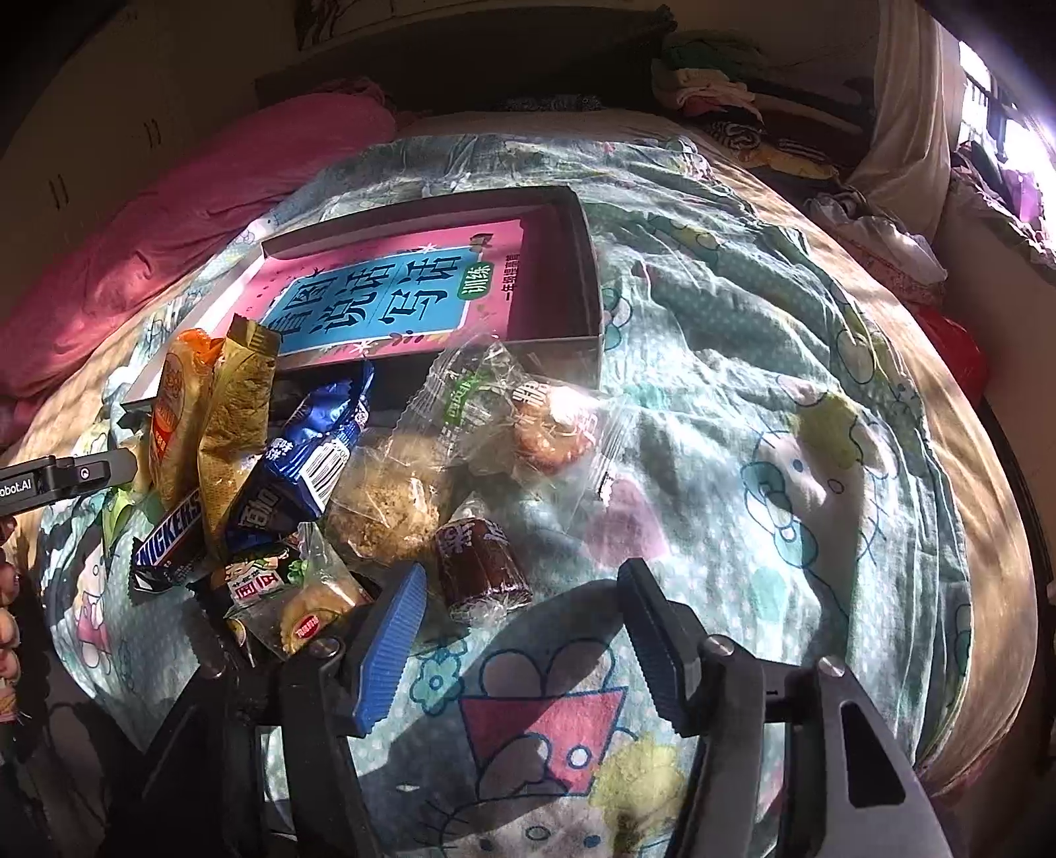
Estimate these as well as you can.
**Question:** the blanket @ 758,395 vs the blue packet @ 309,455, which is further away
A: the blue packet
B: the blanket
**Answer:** B: the blanket

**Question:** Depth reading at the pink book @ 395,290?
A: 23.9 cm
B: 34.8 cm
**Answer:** A: 23.9 cm

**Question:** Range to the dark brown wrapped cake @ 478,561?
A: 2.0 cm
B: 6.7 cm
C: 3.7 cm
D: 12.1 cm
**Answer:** D: 12.1 cm

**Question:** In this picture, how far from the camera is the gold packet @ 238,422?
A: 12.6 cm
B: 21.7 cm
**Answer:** A: 12.6 cm

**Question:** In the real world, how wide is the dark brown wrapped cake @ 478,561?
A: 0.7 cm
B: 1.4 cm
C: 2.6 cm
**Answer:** C: 2.6 cm

